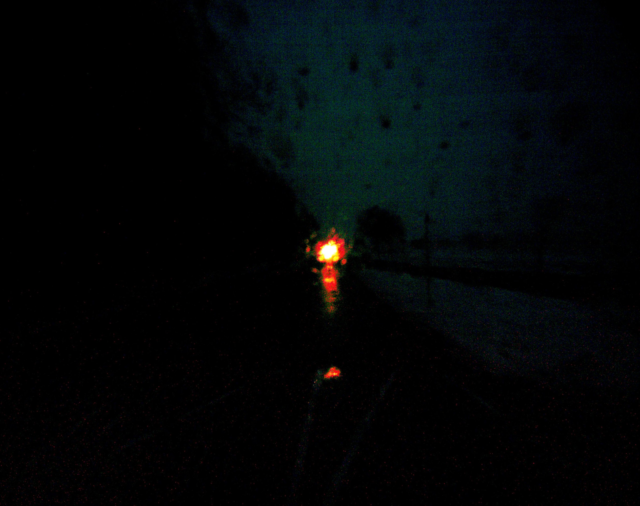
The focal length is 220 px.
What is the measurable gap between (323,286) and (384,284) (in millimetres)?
2920

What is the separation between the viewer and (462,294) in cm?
689

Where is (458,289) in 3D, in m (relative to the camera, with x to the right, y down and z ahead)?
(4.70, 1.16, 7.69)

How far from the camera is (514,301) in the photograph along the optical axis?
232 inches

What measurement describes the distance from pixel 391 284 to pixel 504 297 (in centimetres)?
377

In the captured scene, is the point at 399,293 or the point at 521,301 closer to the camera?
the point at 521,301

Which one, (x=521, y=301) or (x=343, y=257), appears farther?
(x=343, y=257)

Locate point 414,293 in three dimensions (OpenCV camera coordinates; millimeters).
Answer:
(3013, 1221, 7252)

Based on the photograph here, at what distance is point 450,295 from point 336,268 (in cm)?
1418

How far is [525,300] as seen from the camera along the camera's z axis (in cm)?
600

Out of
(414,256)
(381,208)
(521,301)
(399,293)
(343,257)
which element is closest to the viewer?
(521,301)

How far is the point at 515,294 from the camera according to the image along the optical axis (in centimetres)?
754

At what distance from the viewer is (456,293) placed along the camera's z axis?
7038 millimetres

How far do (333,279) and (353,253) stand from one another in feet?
141

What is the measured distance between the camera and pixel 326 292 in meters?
9.22

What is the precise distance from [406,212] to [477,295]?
1827 cm

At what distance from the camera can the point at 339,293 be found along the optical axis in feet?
29.3

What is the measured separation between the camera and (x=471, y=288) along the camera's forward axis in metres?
7.96

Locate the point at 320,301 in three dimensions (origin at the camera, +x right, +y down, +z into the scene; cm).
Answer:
(-2, 157, 768)

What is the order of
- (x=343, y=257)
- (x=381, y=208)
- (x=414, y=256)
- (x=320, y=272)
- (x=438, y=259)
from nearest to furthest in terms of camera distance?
1. (x=320, y=272)
2. (x=438, y=259)
3. (x=414, y=256)
4. (x=343, y=257)
5. (x=381, y=208)

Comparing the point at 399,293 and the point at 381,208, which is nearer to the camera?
the point at 399,293

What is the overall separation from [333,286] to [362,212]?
37412mm

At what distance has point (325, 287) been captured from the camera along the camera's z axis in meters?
10.5
